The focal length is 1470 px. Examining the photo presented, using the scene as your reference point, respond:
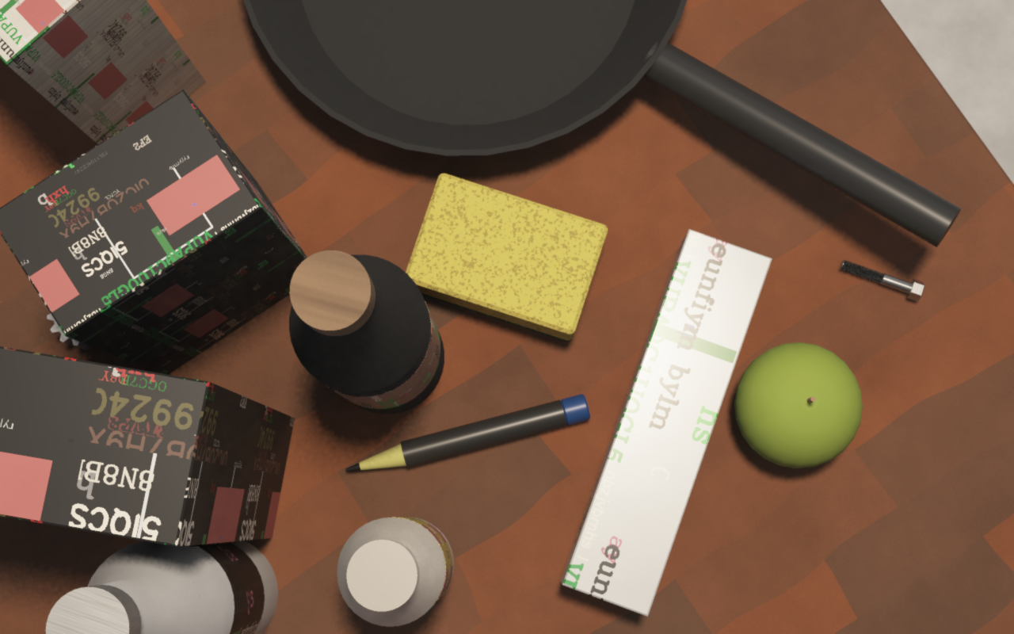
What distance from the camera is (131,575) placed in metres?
0.582

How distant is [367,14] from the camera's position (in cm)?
79.0

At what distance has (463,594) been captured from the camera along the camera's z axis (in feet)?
2.467

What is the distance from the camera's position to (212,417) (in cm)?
57.2

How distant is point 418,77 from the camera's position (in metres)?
0.785

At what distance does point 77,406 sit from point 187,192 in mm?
104

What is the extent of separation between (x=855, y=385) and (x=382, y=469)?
244 millimetres

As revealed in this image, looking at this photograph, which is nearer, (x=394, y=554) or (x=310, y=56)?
(x=394, y=554)

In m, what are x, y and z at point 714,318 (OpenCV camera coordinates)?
(0.103, 0.001, 0.729)

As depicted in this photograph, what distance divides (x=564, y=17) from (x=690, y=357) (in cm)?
20.0

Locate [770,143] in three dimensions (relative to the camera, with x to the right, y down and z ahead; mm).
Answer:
(131, -86, 728)

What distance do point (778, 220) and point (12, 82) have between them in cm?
41.8

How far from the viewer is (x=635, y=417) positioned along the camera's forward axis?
723 millimetres

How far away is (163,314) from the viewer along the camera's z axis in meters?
0.658

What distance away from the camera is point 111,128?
74.6 cm

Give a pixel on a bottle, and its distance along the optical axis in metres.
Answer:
(364, 331), 0.569 metres

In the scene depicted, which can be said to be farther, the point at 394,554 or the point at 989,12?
the point at 989,12

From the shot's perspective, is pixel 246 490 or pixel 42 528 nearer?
pixel 246 490
